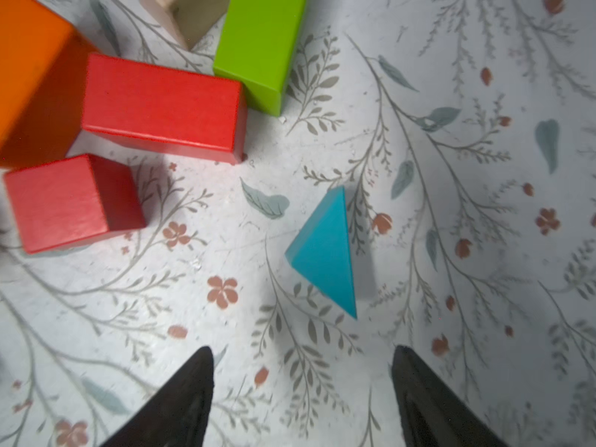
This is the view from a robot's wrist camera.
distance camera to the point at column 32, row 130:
4.1 inches.
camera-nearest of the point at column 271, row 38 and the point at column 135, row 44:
The point at column 271, row 38.
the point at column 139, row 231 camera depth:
5.1 inches.
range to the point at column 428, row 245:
5.7 inches.
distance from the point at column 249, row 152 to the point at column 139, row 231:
2.6 inches.
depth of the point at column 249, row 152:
5.2 inches.
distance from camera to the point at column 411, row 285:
5.7 inches.
